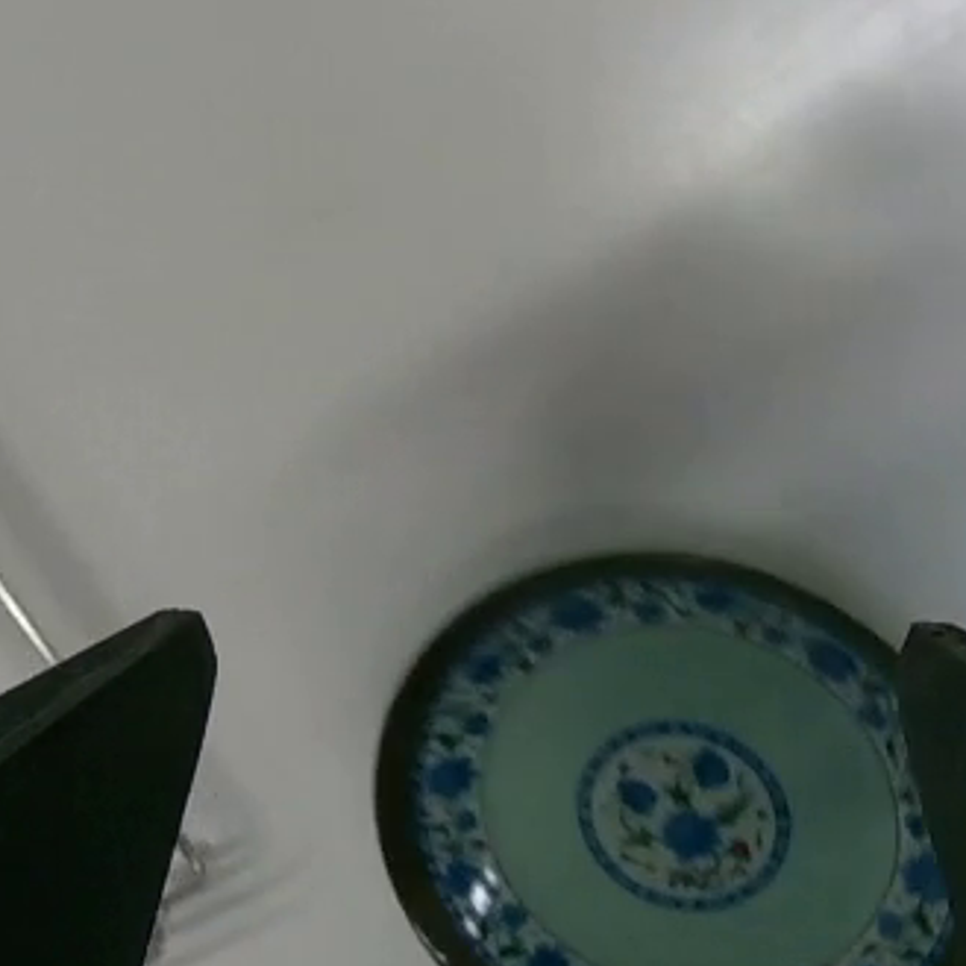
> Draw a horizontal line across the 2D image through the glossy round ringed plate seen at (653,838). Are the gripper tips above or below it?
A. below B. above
B.
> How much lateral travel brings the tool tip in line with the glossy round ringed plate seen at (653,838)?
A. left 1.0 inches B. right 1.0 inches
B.
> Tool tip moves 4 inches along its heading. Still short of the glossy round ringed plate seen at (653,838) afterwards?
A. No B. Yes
A.
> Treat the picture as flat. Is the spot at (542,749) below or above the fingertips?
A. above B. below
B.
